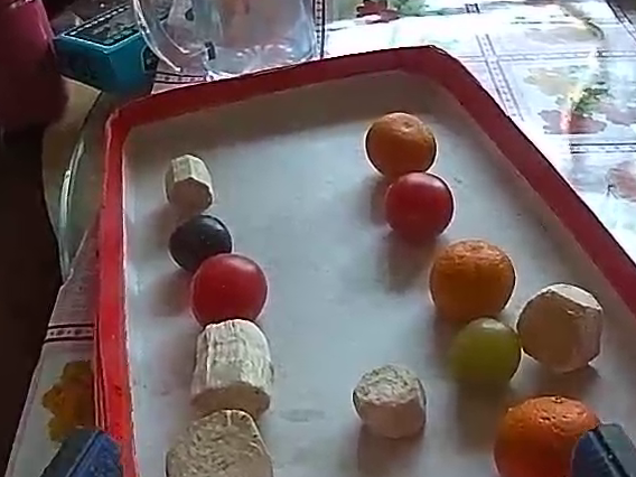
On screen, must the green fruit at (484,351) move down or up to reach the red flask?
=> Up.
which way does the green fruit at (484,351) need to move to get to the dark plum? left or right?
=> Left.
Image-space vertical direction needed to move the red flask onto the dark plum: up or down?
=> Down.
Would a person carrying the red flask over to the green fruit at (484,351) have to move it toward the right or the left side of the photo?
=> Right.
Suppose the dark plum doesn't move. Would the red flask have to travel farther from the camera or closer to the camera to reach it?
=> Closer.
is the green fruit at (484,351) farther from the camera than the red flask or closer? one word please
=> Closer.
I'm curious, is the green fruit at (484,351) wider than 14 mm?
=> Yes.
